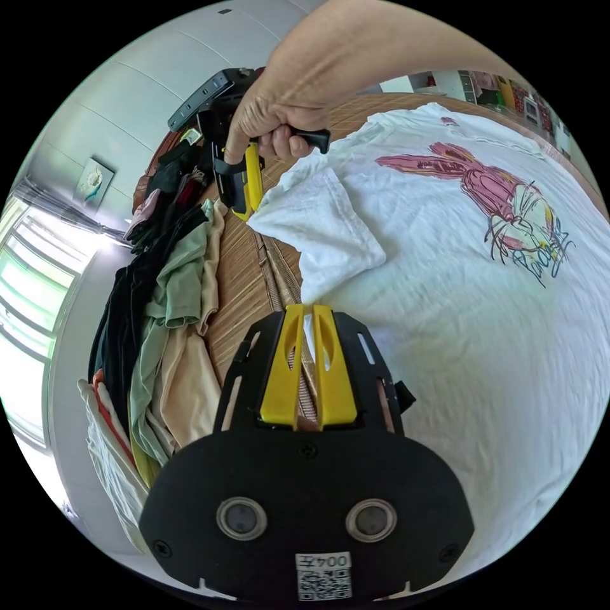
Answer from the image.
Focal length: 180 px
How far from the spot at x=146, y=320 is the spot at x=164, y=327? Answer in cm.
Around 7.7 centimeters, point to point.
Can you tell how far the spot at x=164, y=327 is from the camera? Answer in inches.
Close to 11.9 inches.
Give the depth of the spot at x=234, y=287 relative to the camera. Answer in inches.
Depth: 13.0 inches.
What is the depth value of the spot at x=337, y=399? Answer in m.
It's 0.067 meters away.
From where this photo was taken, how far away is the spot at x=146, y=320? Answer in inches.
Looks like 12.4 inches.
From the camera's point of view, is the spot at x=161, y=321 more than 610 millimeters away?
nope
